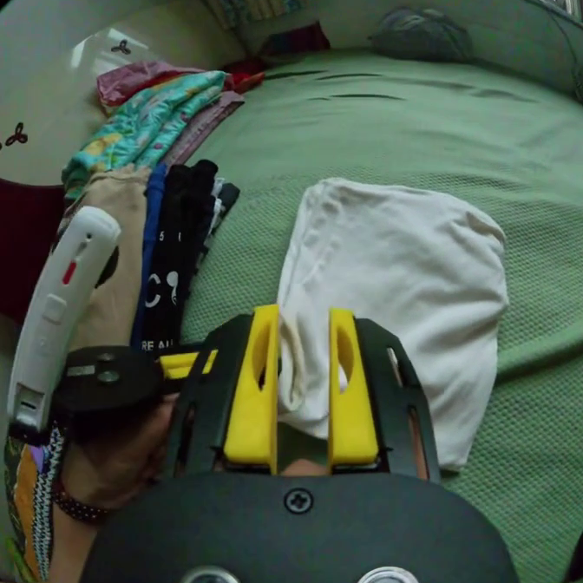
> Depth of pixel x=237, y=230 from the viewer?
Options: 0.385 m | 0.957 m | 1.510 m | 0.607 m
0.385 m
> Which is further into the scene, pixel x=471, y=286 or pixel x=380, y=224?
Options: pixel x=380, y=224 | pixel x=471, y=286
pixel x=380, y=224
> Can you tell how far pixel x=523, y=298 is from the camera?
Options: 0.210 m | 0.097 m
0.210 m
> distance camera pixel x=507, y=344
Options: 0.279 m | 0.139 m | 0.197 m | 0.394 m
0.197 m
